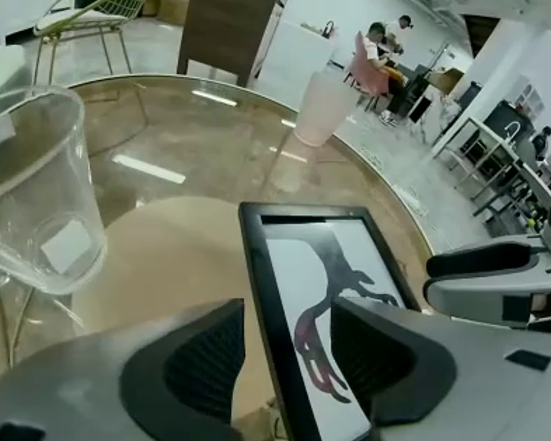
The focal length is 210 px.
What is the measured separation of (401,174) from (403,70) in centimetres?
305.9

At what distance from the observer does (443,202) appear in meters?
1.579

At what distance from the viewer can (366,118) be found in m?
2.155

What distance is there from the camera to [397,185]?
1.357m

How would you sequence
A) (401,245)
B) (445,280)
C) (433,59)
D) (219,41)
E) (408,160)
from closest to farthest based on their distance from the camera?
1. (445,280)
2. (401,245)
3. (219,41)
4. (408,160)
5. (433,59)

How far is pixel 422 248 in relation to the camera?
0.265m

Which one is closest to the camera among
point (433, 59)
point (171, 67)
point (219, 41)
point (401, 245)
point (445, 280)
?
point (445, 280)

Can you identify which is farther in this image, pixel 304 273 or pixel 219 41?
pixel 219 41

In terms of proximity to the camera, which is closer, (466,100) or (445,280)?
(445,280)

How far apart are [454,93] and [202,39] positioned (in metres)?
3.962

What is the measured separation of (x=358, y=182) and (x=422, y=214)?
122.7 centimetres

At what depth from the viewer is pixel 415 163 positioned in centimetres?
188.2

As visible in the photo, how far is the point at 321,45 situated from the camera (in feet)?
6.493

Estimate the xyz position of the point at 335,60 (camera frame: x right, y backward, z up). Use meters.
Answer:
(1.404, -4.033, 3.713)

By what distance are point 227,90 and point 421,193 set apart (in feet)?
5.439

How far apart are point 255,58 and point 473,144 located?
10.045ft

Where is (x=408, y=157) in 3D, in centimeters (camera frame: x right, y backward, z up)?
(136.3, -188.3, 62.5)

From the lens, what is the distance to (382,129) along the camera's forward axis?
2119mm

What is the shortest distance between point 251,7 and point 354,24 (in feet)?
14.846

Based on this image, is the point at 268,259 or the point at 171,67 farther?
the point at 171,67

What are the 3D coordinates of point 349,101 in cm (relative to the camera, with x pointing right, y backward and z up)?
(10.9, -27.1, 17.3)

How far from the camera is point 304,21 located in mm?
3483

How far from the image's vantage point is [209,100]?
352 mm
